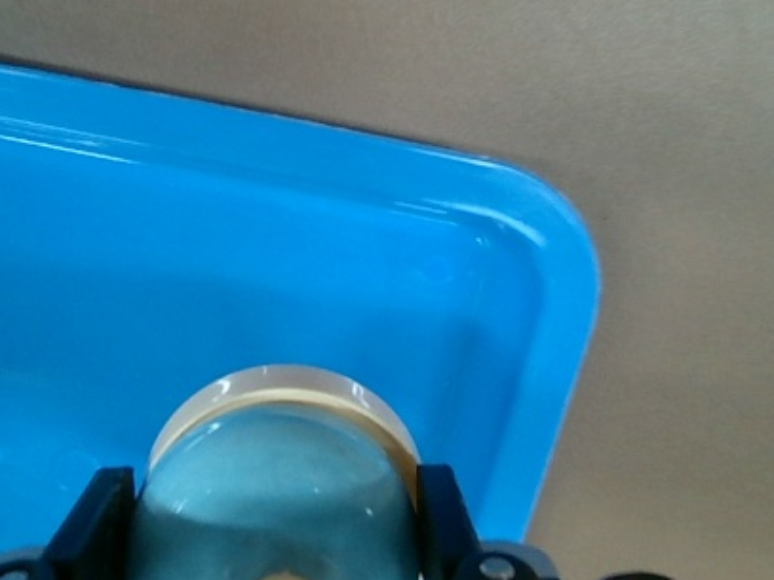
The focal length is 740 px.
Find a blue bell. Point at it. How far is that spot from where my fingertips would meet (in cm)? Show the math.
Where the fingertips would meet: at (273, 497), depth ≈ 16.4 cm
Blue bell: at (274, 533), depth ≈ 12.4 cm
Forward = object depth − fingertip depth = 12.4 − 16.4 = -4.0 cm
Right of the fingertips ≈ 0.3 cm
Down from the fingertips ≈ -0.8 cm
Total distance = √(forward² + right² + down²) = √((-4.0)² + 0.3² + (-0.8)²) = 4.1 cm
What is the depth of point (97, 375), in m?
0.232
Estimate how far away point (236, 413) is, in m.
0.141
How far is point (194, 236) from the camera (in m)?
0.219
